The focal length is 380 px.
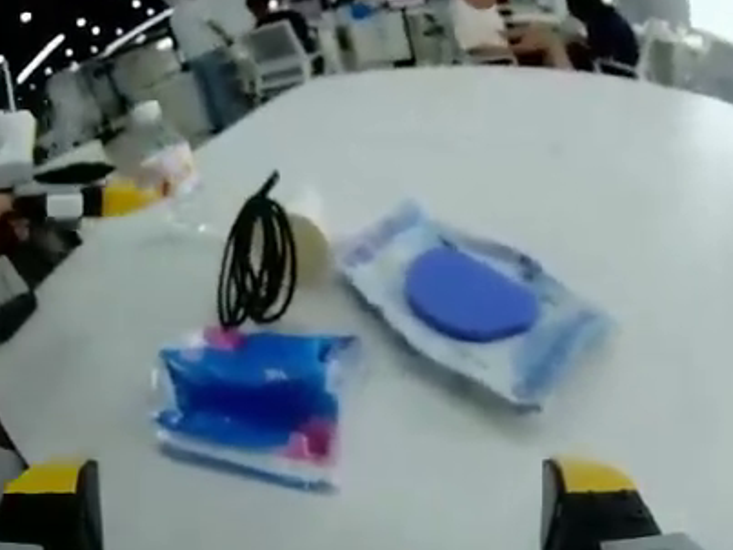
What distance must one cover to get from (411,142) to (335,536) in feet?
1.647

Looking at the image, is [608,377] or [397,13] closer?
[608,377]

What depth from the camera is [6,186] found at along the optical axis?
211 mm

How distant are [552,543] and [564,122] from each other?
622 mm

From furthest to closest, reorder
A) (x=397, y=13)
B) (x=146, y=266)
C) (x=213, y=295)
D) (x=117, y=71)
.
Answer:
(x=117, y=71) → (x=397, y=13) → (x=146, y=266) → (x=213, y=295)

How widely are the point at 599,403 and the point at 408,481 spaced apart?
12.5cm

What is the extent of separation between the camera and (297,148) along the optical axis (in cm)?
61.4

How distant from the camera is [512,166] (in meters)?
0.436

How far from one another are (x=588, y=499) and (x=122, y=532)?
0.829 feet

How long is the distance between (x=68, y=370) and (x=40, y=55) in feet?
18.675

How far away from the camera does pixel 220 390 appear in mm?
218

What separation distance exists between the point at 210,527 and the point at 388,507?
0.103m

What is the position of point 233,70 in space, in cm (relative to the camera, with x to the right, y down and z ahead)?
(-115.4, -190.9, 304.1)

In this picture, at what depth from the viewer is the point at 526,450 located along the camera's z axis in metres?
0.185

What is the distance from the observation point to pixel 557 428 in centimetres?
19.1

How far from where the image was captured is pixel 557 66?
188.1 centimetres

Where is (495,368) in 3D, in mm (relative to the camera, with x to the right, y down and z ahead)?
(78, 54, 217)

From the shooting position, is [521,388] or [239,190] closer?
[521,388]

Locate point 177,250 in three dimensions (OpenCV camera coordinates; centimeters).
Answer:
(-22.7, -3.2, 42.6)

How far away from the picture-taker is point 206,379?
22.2 centimetres

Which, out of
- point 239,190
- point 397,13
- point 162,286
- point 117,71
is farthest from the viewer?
point 117,71

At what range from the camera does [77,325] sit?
1.150 feet

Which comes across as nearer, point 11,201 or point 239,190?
point 11,201
